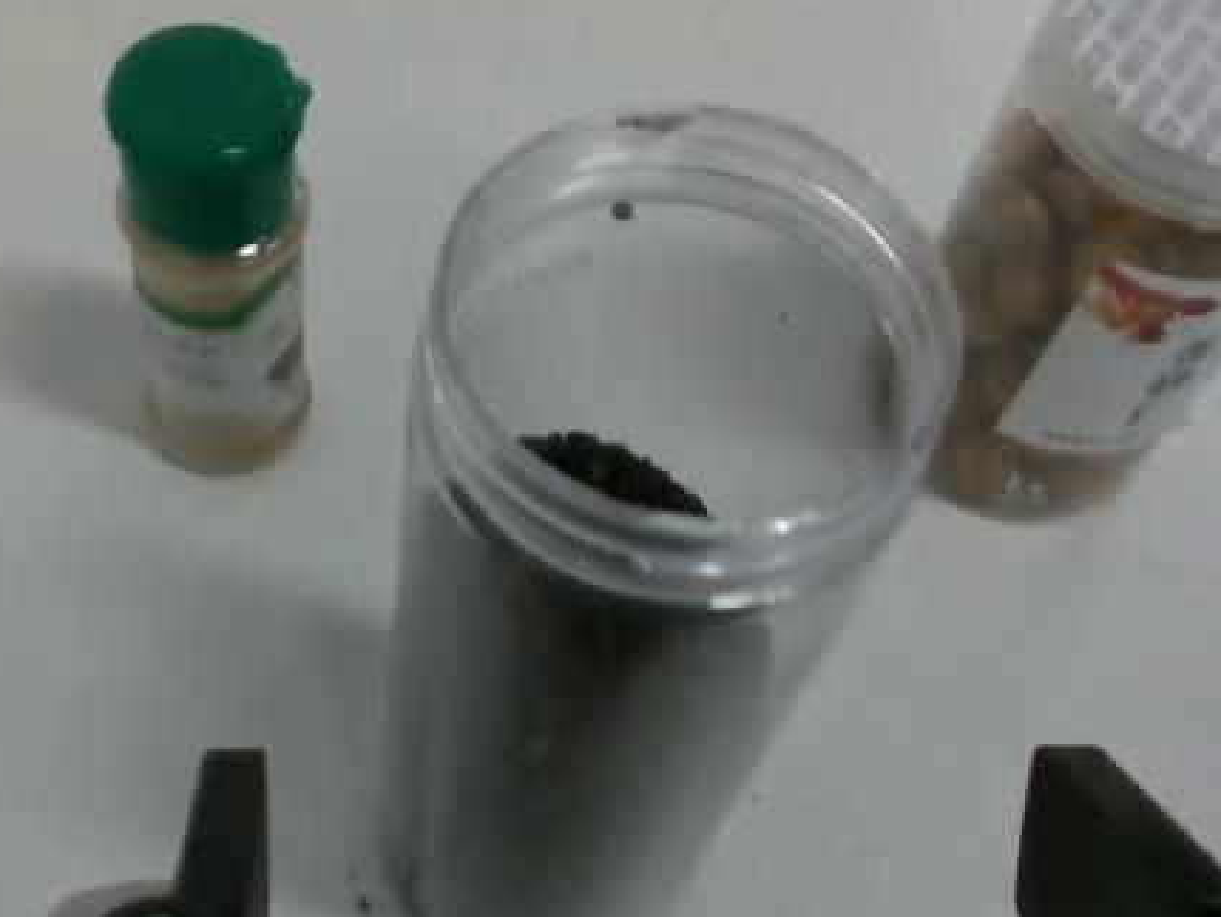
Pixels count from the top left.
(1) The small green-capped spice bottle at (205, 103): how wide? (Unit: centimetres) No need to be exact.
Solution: 3cm
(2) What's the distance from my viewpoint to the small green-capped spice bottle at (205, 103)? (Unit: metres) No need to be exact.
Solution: 0.31m
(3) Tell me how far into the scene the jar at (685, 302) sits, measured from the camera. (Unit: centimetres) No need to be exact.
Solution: 21cm
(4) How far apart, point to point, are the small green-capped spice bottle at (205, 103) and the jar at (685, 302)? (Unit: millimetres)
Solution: 137mm
